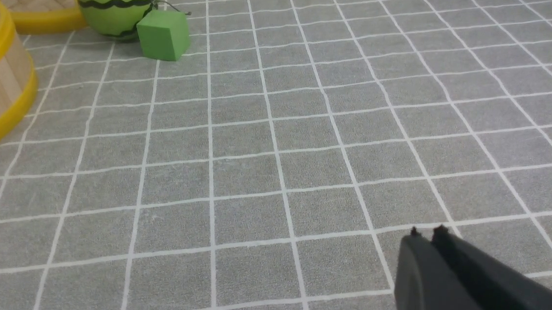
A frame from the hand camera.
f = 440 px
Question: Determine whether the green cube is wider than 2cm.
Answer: yes

